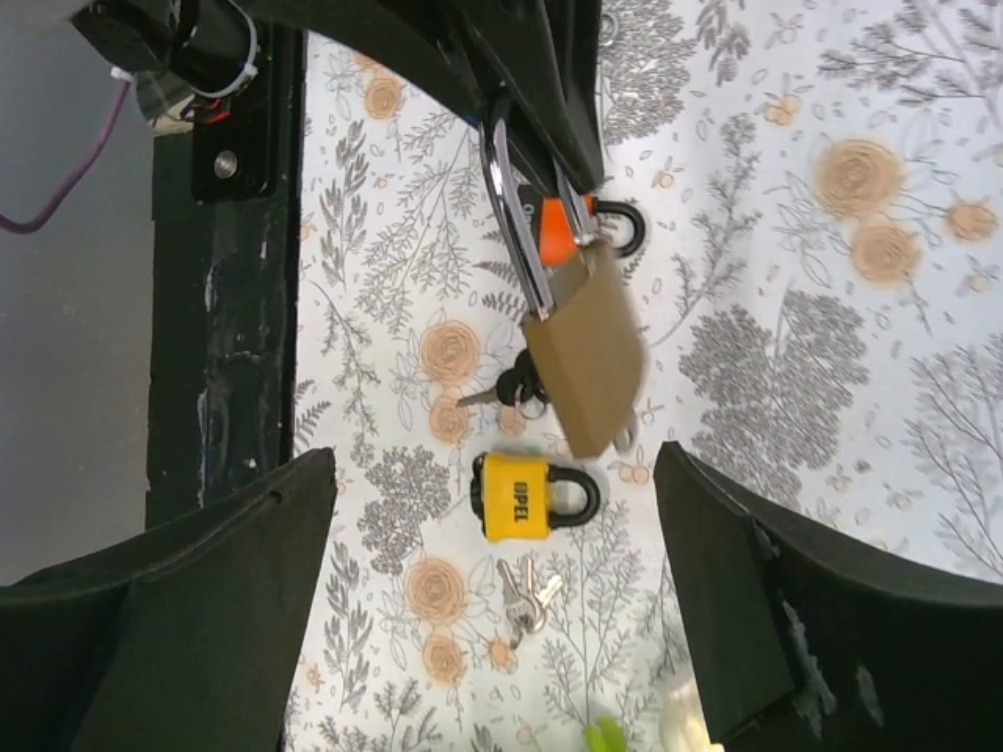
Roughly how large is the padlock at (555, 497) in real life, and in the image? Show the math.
True size: about 7.1 cm
Edge pixels: (470, 497), (601, 497)
Size in pixels = 601 - 470 = 131 px
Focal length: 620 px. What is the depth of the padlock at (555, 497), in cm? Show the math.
Distance from the camera = focal length * true size / size in pixels = 620 * 7.1 / 131 = 33.6 cm
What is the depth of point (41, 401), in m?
0.501
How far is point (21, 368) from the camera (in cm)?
51.0
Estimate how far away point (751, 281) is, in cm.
32.2
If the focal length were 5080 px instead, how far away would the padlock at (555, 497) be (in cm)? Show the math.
Distance from the camera = focal length * true size / size in pixels = 5080 * 7.1 / 131 = 275.3 cm
